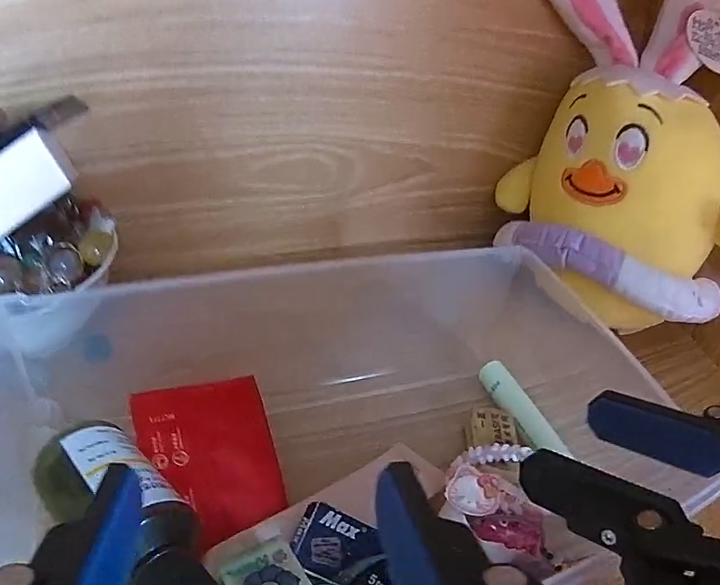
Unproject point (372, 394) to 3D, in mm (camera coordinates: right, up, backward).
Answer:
(7, -52, -272)

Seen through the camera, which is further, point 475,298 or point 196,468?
point 475,298

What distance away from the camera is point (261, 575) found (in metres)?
0.150

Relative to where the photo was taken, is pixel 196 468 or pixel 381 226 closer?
pixel 196 468

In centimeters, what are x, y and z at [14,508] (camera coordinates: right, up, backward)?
(-10.9, -6.9, -13.5)

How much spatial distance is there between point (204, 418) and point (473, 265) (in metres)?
0.149

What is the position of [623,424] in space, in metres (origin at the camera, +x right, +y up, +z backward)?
(0.093, -0.043, -0.167)

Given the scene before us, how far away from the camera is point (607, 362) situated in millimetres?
228

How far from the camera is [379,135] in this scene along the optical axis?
35.2cm

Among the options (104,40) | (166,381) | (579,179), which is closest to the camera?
(166,381)

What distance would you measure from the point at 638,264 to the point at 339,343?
0.591 ft

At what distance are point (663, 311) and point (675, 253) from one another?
1.55 inches

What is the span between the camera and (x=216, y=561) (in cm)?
15.8

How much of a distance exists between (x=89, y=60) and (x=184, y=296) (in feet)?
0.522

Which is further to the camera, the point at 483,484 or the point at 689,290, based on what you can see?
the point at 689,290

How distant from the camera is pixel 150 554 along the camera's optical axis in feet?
0.449

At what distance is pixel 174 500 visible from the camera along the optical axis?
0.148m

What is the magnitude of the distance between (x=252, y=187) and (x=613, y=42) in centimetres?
27.7

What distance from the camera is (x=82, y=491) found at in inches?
5.56

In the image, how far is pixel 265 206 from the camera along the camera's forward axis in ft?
1.140

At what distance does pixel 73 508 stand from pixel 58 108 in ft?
0.648

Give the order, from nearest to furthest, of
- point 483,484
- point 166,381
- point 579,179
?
point 483,484
point 166,381
point 579,179

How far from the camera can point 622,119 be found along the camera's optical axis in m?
0.298
